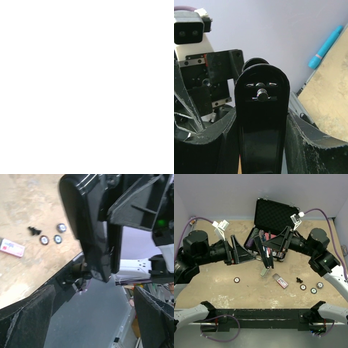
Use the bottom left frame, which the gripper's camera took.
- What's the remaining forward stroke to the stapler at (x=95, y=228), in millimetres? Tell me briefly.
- It's 34 mm.
